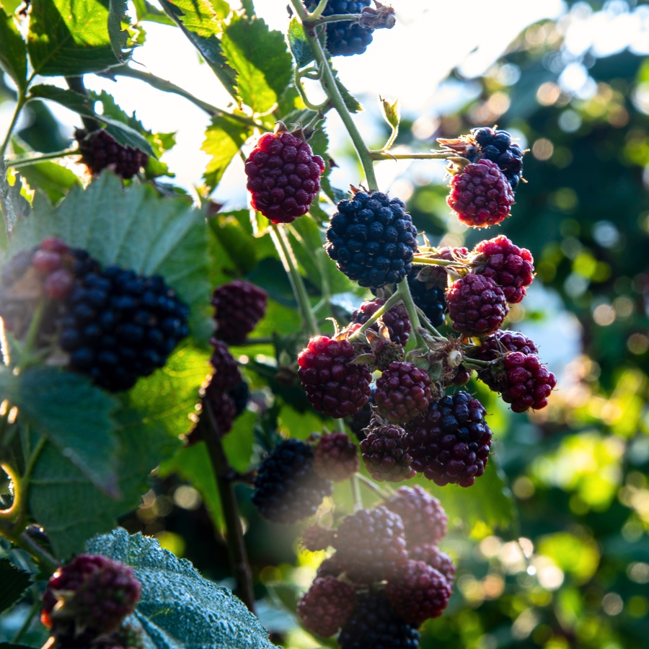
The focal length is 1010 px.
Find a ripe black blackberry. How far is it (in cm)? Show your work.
Pixel: (120, 324)
Endpoints: (71, 251), (158, 368)
Size in pixels = √((158 − 71)² + (368 − 251)²) = 146 px
True size ≈ 2.5 cm
Distance from the camera = focal length × true size ÷ size in pixels = 1010 × 2.5 ÷ 146 = 17.3 cm
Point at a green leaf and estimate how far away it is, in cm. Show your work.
Pixel: (129, 234)
Endpoints: (34, 205), (208, 257)
Size in pixels = √((208 − 34)² + (257 − 205)²) = 182 px
True size ≈ 3.2 cm
Distance from the camera = focal length × true size ÷ size in pixels = 1010 × 3.2 ÷ 182 = 17.8 cm
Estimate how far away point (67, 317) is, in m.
0.170
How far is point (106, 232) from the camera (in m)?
0.180
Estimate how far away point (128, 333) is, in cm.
16.8
